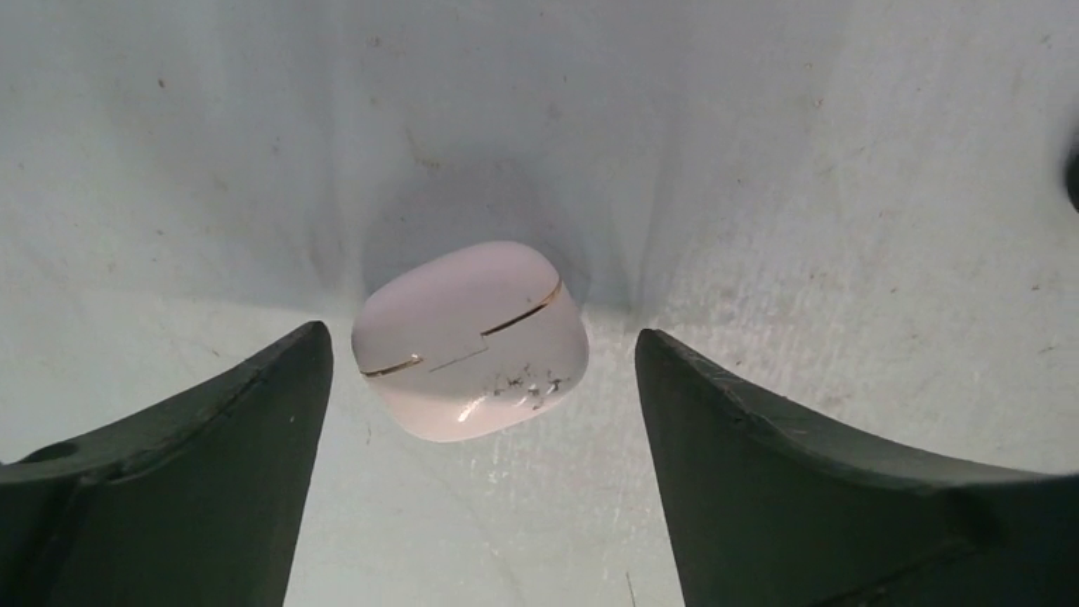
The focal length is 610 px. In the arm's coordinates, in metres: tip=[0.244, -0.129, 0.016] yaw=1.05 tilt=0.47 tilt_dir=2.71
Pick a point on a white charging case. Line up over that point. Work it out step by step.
White charging case: at (468, 333)
Spot straight below the gripper: (477, 342)
Offset right in the image ≈ -0.001 m
Offset up in the image ≈ 0.008 m
Image right, in the arm's axes = (cos(yaw), sin(yaw)) = (cos(1.05), sin(1.05)) = (0.498, 0.867)
Image up, in the arm's axes = (-sin(yaw), cos(yaw)) = (-0.867, 0.498)
Move = offset right × image right + offset up × image up = -0.001 × (0.498, 0.867) + 0.008 × (-0.867, 0.498) = (-0.007, 0.003) m
Target = tip + move = (0.244, -0.129) + (-0.007, 0.003) = (0.237, -0.126) m
Length of the move = √((-0.007)² + 0.003²) = 0.008 m
Lined up already (within 0.02 m)? 0.008 < 0.02, so yes
